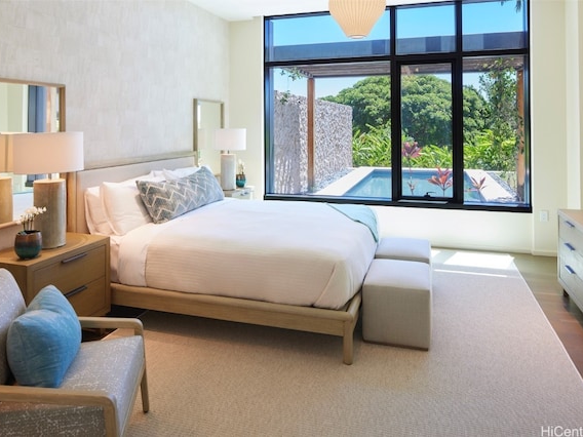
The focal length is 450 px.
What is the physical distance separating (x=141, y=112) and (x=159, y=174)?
0.60m

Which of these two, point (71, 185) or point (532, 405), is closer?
point (532, 405)

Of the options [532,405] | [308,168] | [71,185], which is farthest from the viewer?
[308,168]

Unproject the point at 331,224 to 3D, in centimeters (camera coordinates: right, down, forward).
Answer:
(30, 4, 340)

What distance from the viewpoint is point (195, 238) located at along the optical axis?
3.01m

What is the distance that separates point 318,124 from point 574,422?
447 cm

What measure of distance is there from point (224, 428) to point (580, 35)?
2.09 meters

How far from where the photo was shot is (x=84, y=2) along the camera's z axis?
338 centimetres

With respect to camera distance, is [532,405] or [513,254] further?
[513,254]

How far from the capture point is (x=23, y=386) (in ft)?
5.08

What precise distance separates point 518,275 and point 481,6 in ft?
9.90

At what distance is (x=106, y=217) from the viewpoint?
3344 millimetres

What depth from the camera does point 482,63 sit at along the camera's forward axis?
5026 millimetres

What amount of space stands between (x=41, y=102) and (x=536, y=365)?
3.50 meters

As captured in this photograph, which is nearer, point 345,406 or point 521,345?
point 345,406

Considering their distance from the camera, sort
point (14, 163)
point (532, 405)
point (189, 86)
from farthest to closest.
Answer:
point (189, 86), point (14, 163), point (532, 405)

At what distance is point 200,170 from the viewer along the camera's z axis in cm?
437

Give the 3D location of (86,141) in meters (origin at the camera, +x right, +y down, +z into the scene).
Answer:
(-1.57, -0.59, 3.46)

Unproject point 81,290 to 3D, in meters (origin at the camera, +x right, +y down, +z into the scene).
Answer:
(-1.30, 0.45, 2.79)

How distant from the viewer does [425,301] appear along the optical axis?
2.70m

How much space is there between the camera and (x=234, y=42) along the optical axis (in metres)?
5.87

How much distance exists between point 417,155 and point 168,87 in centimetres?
294

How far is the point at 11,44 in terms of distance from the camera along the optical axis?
2.79m
